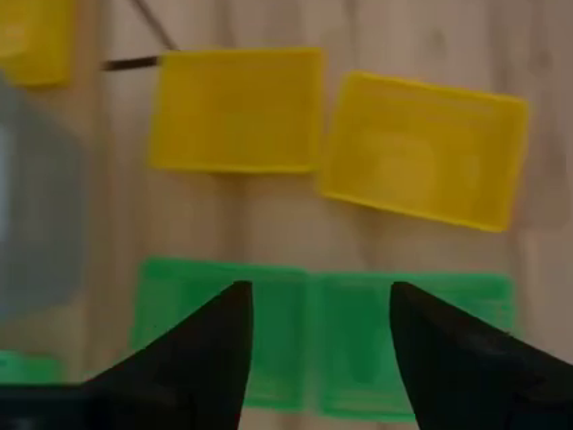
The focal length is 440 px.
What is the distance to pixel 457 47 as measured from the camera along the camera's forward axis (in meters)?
0.43

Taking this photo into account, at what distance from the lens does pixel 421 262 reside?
395 millimetres

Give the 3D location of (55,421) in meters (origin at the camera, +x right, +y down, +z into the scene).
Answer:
(-0.018, 0.016, 0.033)

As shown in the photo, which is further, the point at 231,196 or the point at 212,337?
the point at 231,196

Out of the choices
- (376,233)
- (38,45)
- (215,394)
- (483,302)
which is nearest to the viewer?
(215,394)

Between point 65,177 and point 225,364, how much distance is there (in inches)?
9.94

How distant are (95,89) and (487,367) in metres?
0.32

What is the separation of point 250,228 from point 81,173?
167mm

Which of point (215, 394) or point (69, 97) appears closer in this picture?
point (215, 394)

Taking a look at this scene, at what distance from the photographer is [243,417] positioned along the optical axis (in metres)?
0.39

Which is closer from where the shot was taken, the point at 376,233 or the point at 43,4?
the point at 43,4

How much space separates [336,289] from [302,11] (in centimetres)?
29.2

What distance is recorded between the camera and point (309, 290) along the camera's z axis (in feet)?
1.15

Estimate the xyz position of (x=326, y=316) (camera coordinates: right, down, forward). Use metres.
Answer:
(0.035, 0.088, 0.374)

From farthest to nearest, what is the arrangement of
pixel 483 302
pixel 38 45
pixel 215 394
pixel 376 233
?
pixel 376 233
pixel 483 302
pixel 38 45
pixel 215 394

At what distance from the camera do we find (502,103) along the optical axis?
362 mm

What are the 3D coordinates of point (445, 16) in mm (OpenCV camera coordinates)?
(159, -198, 440)

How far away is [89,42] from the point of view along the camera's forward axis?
312 millimetres

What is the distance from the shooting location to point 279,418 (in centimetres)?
38.2

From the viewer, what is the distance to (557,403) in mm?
52

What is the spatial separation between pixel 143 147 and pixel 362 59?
240mm

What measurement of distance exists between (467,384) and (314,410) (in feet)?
1.04

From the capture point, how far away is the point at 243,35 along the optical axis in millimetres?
467
